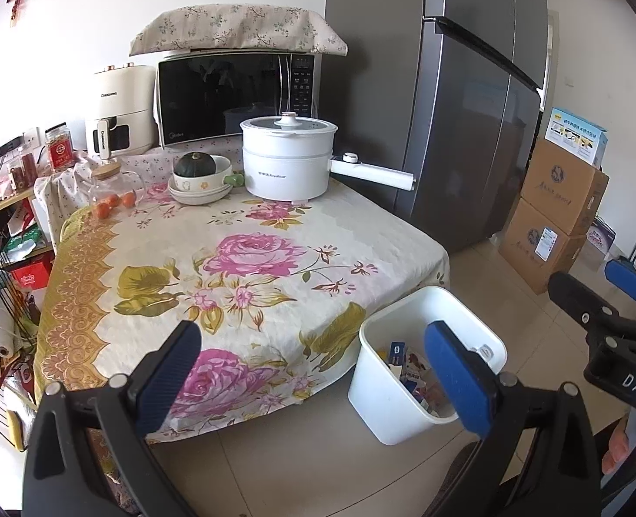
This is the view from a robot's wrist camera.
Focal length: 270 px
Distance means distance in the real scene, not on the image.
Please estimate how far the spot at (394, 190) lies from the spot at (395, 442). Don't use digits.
sixty-seven centimetres
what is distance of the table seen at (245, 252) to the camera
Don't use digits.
forty-six centimetres
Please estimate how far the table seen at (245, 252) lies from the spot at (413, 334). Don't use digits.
forty-one centimetres
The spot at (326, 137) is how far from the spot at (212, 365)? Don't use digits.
fifty-one centimetres
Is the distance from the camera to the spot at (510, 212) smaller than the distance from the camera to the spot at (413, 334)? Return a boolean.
false
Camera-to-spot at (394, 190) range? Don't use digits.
seventy-six centimetres
